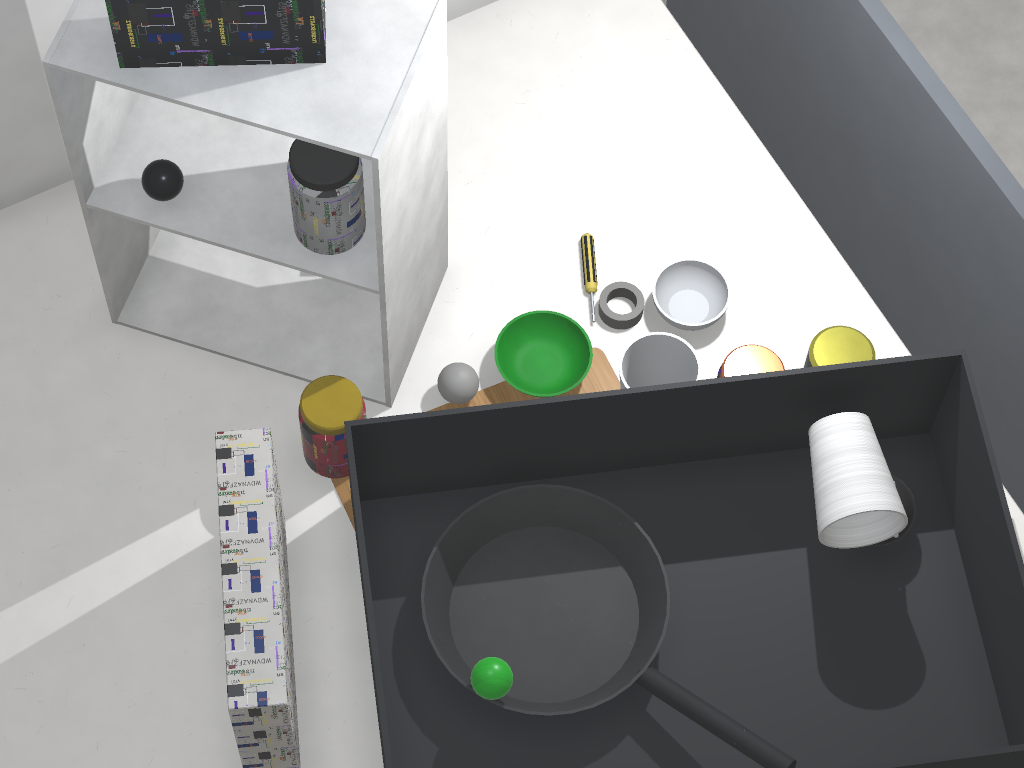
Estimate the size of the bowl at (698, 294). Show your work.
Real size ≈ 8.0 cm
Edge pixels: (653, 294), (730, 294)
Apparent size = 730 - 653 = 77 px
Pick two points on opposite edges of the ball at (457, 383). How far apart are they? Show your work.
Real size ≈ 4.2 cm
Edge pixels: (437, 383), (478, 383)
Apparent size = 478 - 437 = 41 px
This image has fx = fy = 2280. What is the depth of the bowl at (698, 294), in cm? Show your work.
Distance = focal length × real size / apparent size = 2280 × 8.0 / 77 = 236.9 cm
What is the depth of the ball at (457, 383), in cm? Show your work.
Distance = focal length × real size / apparent size = 2280 × 4.2 / 41 = 233.6 cm
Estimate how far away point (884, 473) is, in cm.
215.8
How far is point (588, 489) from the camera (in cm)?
229.4
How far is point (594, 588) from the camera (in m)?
2.239
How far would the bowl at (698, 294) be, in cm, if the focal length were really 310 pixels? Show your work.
Distance = focal length × real size / apparent size = 310 × 8.0 / 77 = 32.2 cm
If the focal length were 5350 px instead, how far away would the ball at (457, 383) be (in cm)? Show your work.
Distance = focal length × real size / apparent size = 5350 × 4.2 / 41 = 548.0 cm
